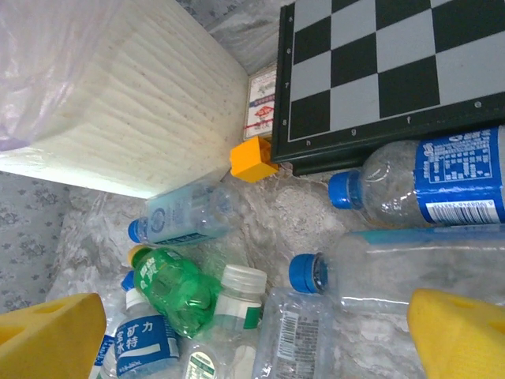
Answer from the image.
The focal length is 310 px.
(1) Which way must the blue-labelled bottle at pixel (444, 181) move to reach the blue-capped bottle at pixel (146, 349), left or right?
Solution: Left.
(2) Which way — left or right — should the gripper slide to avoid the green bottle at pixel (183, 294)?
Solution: Right.
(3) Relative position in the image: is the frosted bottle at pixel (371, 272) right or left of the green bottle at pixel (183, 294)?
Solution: Right.
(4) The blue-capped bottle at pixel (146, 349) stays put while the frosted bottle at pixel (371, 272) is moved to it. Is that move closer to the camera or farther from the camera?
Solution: Farther.
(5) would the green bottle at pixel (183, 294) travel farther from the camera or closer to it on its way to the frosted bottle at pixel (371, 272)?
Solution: Closer.
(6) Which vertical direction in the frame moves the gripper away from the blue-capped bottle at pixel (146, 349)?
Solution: Up.
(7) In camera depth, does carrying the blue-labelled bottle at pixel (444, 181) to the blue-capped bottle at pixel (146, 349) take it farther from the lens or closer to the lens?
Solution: Farther.
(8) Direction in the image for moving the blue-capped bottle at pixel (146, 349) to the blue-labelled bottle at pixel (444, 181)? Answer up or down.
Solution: Up.
